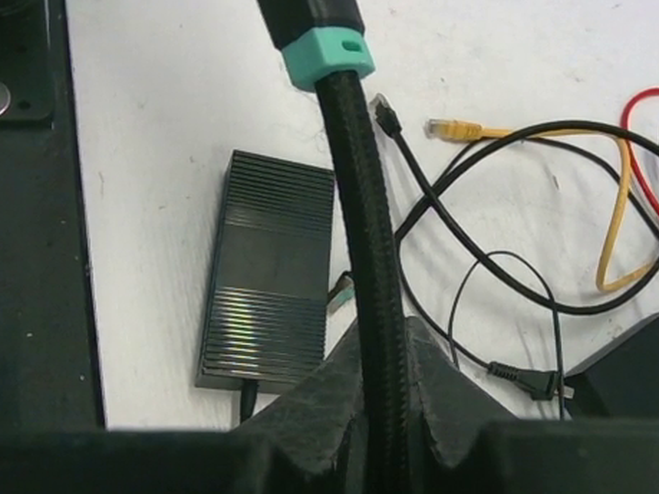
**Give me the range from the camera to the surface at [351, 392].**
9.4cm

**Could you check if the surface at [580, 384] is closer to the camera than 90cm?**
Yes

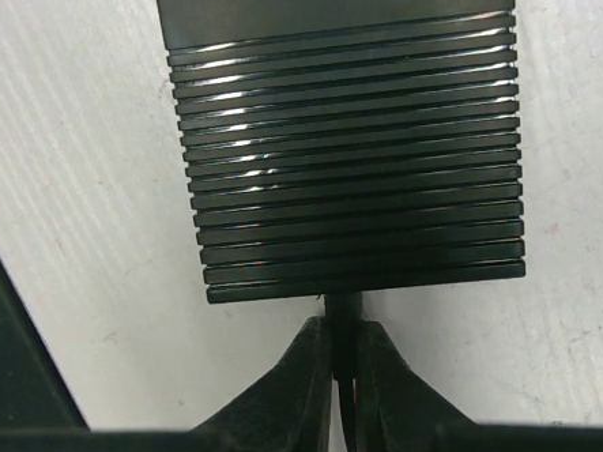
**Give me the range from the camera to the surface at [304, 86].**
11.2cm

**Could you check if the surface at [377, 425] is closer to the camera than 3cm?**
No

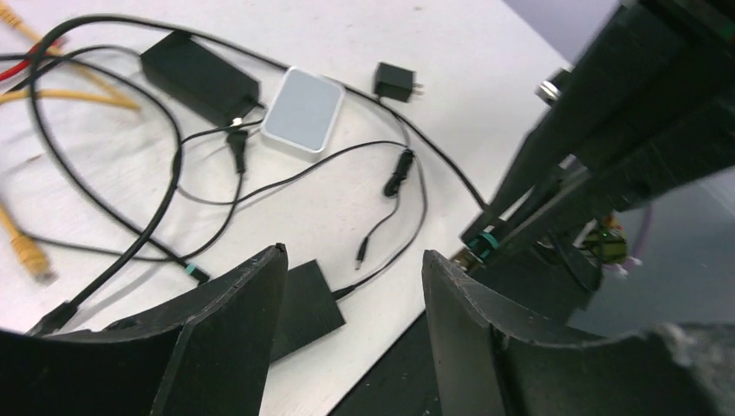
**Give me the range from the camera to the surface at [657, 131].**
13.5cm

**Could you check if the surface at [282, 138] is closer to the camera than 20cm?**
No

